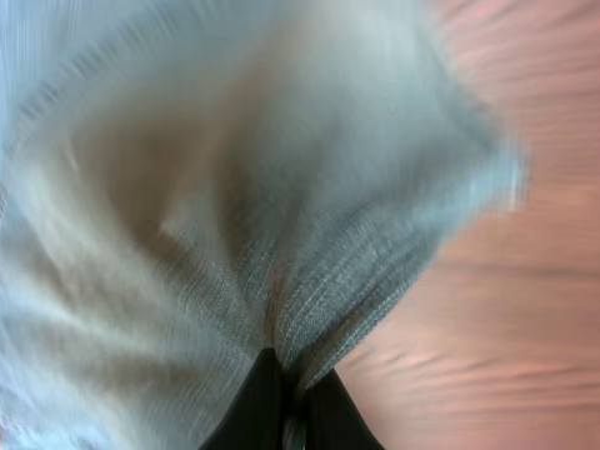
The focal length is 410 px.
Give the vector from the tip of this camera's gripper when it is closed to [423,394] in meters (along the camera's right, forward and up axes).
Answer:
(0.115, 0.279, -0.123)

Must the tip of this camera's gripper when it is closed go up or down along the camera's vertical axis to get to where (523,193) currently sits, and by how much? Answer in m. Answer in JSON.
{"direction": "up", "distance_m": 0.059}

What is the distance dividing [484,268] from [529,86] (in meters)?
0.143

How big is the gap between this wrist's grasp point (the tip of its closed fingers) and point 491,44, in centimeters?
28.3

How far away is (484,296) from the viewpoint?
0.342m

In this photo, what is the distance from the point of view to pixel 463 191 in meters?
0.318

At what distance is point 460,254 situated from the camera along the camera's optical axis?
332 mm

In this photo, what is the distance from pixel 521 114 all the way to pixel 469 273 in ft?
0.425

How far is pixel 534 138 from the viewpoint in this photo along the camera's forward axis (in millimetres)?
301

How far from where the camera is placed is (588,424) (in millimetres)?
374

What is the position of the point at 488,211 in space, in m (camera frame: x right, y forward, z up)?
(0.148, 0.320, 0.010)

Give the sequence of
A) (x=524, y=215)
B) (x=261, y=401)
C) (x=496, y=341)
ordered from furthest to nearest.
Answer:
1. (x=496, y=341)
2. (x=524, y=215)
3. (x=261, y=401)

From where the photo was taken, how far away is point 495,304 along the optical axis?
34.4 centimetres

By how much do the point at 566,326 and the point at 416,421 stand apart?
6.28 inches

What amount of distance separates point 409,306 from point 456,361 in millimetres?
72

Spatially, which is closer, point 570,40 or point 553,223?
point 570,40

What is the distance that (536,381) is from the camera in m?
0.364

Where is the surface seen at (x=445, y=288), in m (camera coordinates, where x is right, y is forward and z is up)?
(0.123, 0.341, -0.053)

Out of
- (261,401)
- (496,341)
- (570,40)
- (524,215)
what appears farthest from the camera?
(496,341)

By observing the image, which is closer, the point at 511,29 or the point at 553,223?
the point at 511,29

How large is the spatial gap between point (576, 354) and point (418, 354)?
13.8 centimetres

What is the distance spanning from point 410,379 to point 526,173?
0.670 ft

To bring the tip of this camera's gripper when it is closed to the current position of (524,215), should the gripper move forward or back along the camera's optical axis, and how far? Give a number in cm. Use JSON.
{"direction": "forward", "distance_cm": 22.4}

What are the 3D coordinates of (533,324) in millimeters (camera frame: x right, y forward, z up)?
(201, 347, -86)

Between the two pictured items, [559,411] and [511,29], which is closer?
[511,29]

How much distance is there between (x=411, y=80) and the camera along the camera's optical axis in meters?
0.286

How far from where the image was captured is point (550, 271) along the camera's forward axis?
0.332 metres
